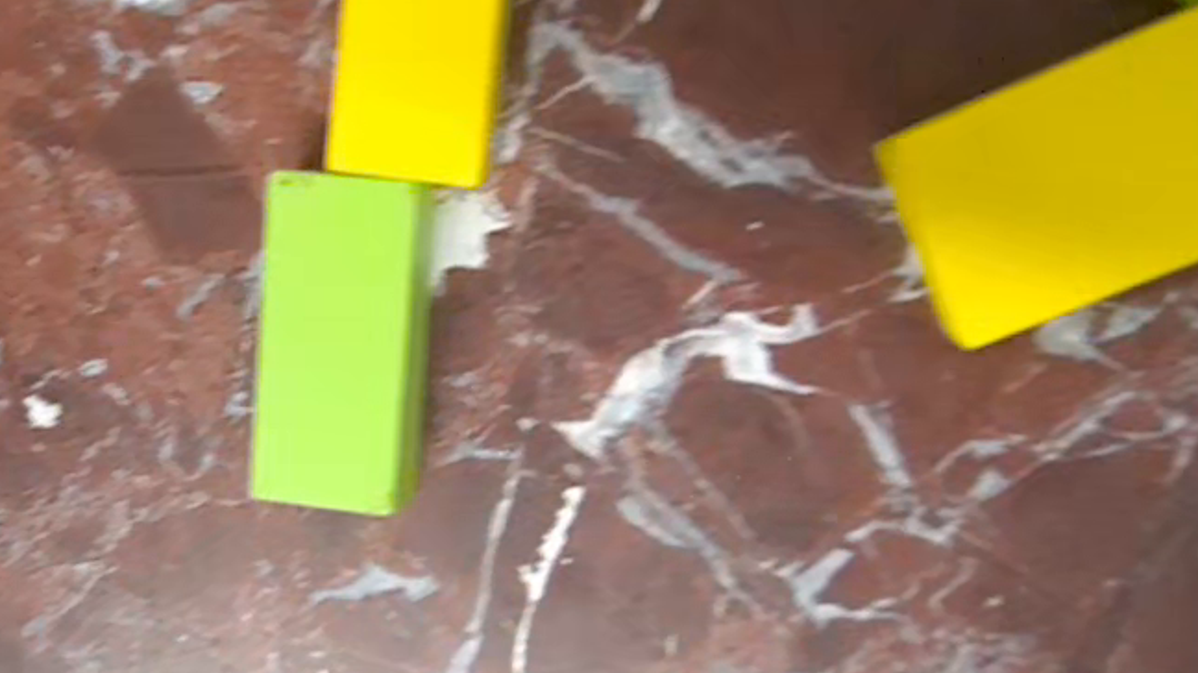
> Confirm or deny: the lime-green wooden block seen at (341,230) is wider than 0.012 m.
yes
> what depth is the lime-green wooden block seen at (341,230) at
about 7.7 in
